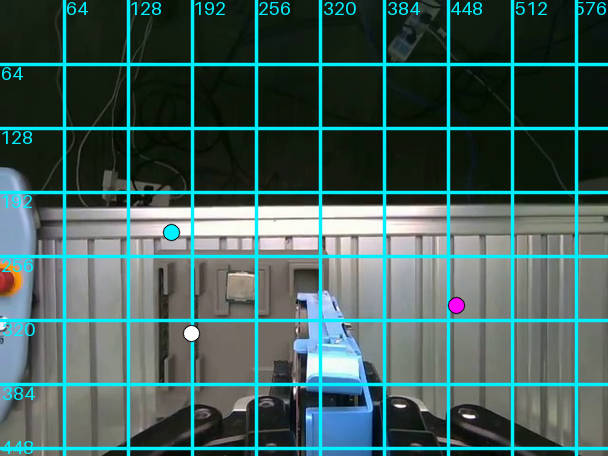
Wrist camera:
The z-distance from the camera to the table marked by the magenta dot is 46.5 cm.
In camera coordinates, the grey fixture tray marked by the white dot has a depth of 42.7 cm.
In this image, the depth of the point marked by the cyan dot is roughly 45.4 cm.
